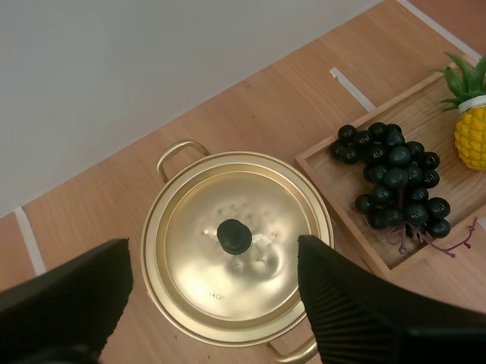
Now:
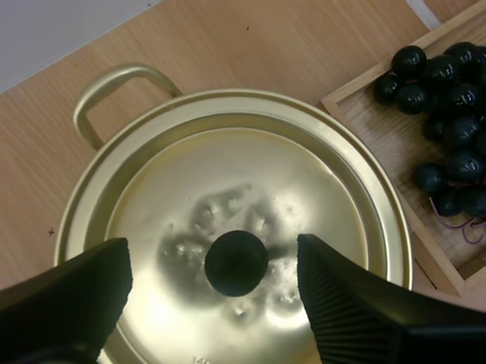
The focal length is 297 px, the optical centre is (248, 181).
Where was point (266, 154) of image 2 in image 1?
[254, 185]
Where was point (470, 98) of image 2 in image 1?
[381, 154]
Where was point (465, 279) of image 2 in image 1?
[390, 269]
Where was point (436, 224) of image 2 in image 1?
[376, 235]
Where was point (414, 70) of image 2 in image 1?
[349, 138]
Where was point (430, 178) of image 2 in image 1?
[364, 203]
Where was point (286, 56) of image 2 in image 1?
[277, 132]
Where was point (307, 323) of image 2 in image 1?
[274, 275]
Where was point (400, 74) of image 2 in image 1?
[342, 141]
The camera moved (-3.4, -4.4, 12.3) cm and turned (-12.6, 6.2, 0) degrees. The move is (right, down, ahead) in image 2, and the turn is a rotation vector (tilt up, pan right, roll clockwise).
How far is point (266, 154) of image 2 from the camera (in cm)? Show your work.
Match in image 1: (254, 185)
Lens distortion: small
Without the rotation = (254, 185) rotated by (12.6, -6.2, 0) degrees = (221, 119)
Shift in x = 221 - 266 = -45 px
Pixels from centre = 221 - 248 = -27 px
Depth = (focal length * move right - pixels from centre * move ahead) / shift = (297 * (-3.4) - (-27) * 12.3) / (-45) = (-1009.8 - (-332.1)) / (-45) = -677.7 / (-45) = 15.1 cm
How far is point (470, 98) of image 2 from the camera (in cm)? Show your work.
Match in image 1: (381, 154)
Lens distortion: small
Without the rotation = (381, 154) rotated by (12.6, -6.2, 0) degrees = (349, 88)
Shift in x = 349 - 470 = -121 px
Pixels from centre = 349 - 248 = 101 px
Depth = (focal length * move right - pixels from centre * move ahead) / shift = (297 * (-3.4) - 101 * 12.3) / (-121) = (-1009.8 - 1242.3) / (-121) = -2252.1 / (-121) = 18.6 cm
